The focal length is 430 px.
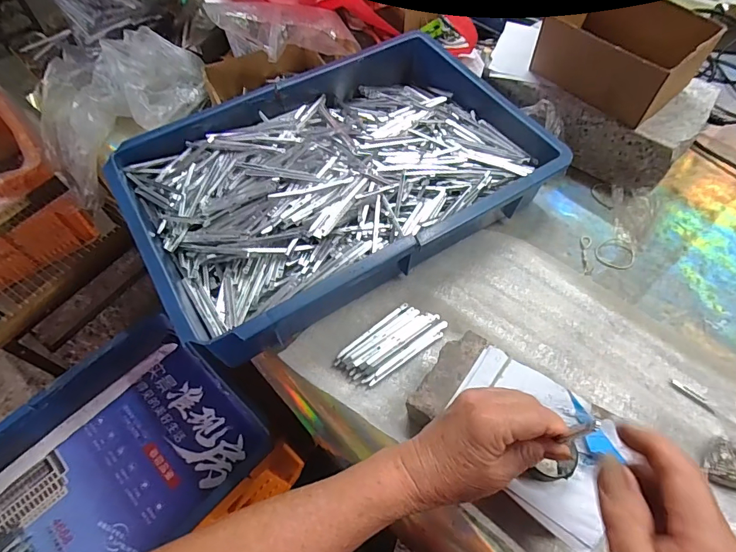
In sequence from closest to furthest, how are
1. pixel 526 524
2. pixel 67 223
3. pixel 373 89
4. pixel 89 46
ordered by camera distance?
pixel 526 524 < pixel 373 89 < pixel 89 46 < pixel 67 223

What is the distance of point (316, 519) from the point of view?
0.904 feet

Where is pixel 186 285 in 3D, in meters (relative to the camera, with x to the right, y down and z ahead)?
(-0.173, 0.009, 0.415)

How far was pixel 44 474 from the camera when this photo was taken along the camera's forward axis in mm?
601

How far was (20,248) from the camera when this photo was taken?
38.16 inches

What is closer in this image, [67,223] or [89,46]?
[89,46]

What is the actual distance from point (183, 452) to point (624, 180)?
681 mm

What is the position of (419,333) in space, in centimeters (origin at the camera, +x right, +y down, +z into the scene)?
(5.0, 5.6, 42.4)

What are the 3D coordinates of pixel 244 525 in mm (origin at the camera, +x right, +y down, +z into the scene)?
(-78, 157, 273)

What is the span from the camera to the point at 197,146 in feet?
1.611

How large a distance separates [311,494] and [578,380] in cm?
26.1

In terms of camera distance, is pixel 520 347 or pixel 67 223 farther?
pixel 67 223

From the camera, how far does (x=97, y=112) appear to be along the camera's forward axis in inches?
21.56

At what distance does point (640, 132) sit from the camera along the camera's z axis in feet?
1.536

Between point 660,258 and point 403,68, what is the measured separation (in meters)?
0.390

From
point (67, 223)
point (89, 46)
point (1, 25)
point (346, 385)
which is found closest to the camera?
point (346, 385)

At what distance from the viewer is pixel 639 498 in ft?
0.704

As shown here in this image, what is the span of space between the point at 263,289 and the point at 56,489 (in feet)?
1.471

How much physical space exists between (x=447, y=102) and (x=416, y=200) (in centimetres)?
16.4

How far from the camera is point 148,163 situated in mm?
483

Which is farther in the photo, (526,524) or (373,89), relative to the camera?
(373,89)

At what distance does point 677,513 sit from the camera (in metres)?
0.204

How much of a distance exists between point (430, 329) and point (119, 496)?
0.494 metres
